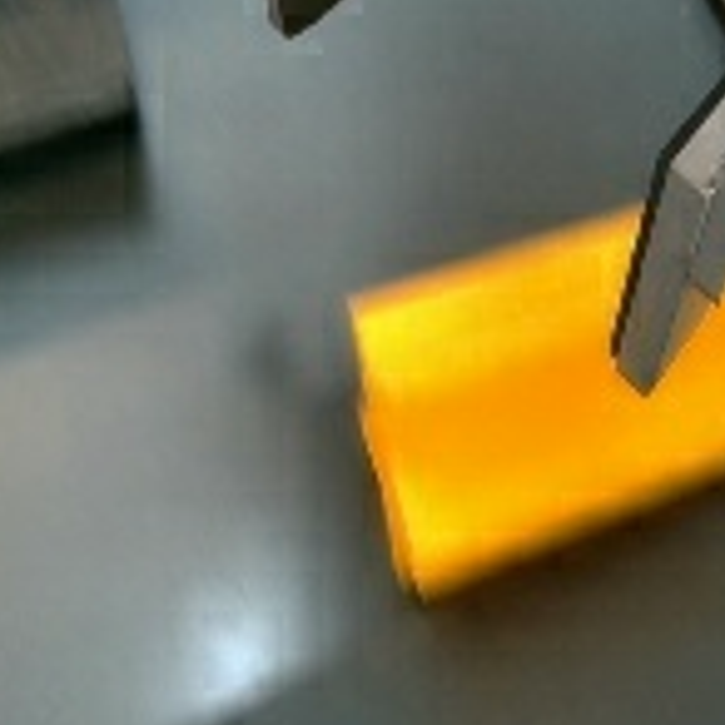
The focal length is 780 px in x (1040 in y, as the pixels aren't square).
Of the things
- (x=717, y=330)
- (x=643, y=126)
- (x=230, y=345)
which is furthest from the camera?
(x=643, y=126)

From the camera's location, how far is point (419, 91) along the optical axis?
0.845 ft

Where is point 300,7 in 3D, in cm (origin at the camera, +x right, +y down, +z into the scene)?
(-1.4, -6.0, 17.1)

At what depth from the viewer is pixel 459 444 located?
0.17m

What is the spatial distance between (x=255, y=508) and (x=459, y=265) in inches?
3.17

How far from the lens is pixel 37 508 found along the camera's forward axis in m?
0.21

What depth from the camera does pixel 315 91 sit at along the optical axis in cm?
25.8

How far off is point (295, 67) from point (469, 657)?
160 millimetres

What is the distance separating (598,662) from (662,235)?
0.246 ft

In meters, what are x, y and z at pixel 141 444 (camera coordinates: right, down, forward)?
(-0.059, 0.016, 0.215)

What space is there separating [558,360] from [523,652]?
4.8 centimetres

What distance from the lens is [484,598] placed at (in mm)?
182

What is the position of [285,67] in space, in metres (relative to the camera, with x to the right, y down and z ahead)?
(-0.026, -0.075, 0.261)

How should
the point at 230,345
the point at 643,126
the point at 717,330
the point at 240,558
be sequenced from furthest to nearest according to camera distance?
the point at 643,126, the point at 230,345, the point at 240,558, the point at 717,330

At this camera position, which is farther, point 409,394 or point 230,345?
point 230,345

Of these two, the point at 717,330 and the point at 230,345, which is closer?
the point at 717,330

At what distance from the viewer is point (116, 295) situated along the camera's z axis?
231mm

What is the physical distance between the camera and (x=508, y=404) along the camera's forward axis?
0.562 feet

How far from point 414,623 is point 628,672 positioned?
5.0 cm

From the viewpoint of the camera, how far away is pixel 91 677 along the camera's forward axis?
19.5cm

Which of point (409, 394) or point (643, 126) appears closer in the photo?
point (409, 394)

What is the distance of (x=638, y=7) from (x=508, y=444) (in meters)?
0.16

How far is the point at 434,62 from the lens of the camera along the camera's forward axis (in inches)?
10.33
